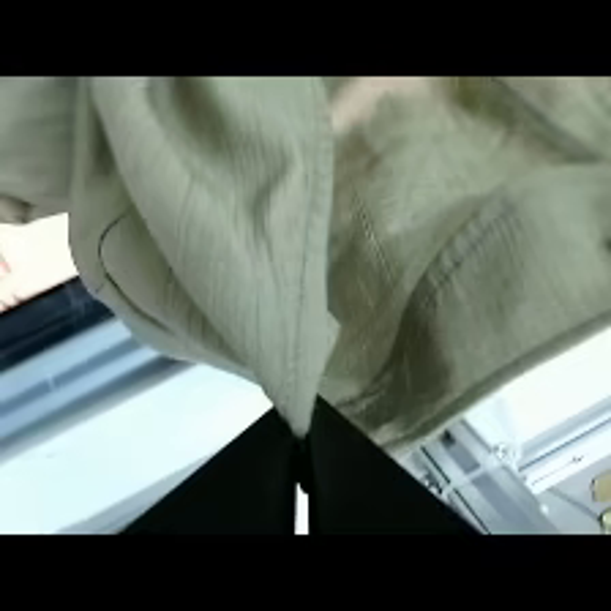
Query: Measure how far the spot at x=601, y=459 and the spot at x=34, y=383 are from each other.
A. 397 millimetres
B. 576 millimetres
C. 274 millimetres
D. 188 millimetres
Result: A. 397 millimetres
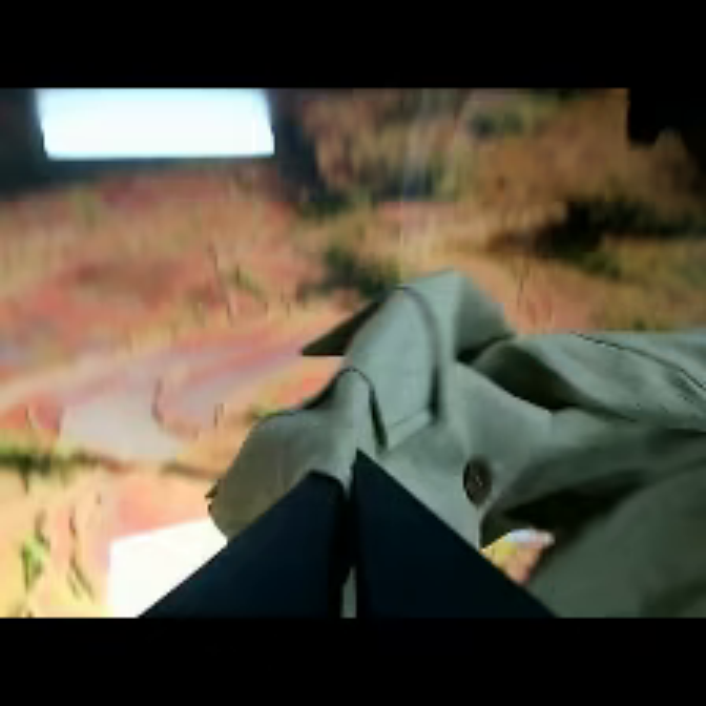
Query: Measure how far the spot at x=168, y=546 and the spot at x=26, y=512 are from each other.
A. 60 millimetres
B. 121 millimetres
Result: B. 121 millimetres
